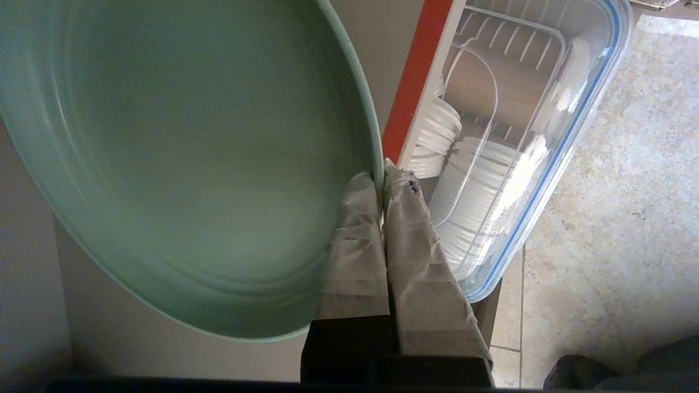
Please compare the point at (656,146) and the point at (257,287) and say which is nearer to the camera.
It's the point at (257,287).
What's the 3D distance the point at (43,271) to the point at (446,85) in m?
My estimate is 0.410 m.
how far behind the point at (65,202), depth-wise, is the point at (446,87) in m?
Close to 0.178 m.
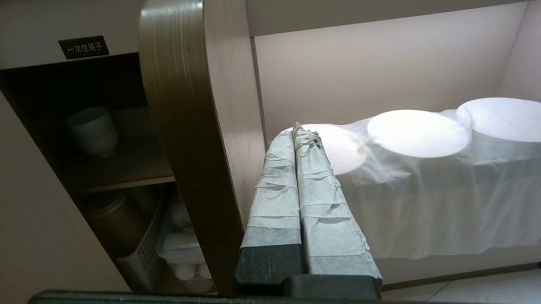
Please compare the point at (95,273) and the point at (514,275) and say which is nearer to the camera.
It's the point at (95,273).
What's the 3D distance the point at (95,273) to the point at (58,223) in m?
My estimate is 0.182 m.
how far behind the point at (58,223), depth-wise, is the point at (436,262) in m?
Close to 0.233 m.
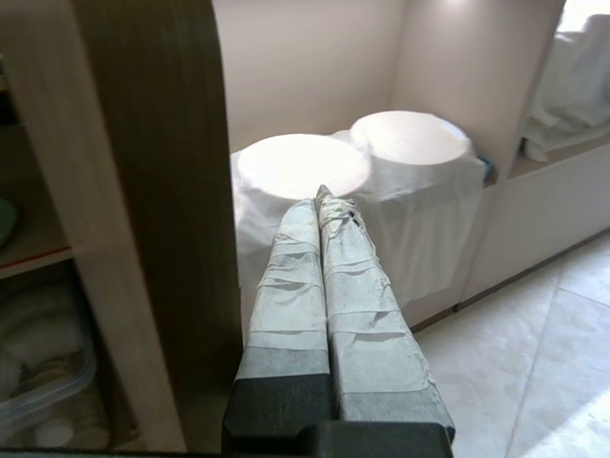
Please compare the point at (595,71) and the point at (118,433) and say which is nearer to the camera.
It's the point at (118,433).
What's the 3D distance the point at (475,168) to the point at (595,71) in m?
My estimate is 0.511 m.
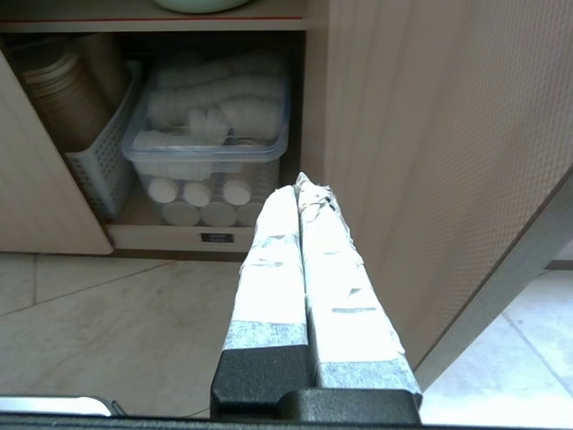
Please compare the point at (0,115) and the point at (79,128) and say which is nearer to the camera.
It's the point at (0,115).
What's the 3D distance the point at (154,367) to the point at (207,316) in m?
My estimate is 0.142 m.
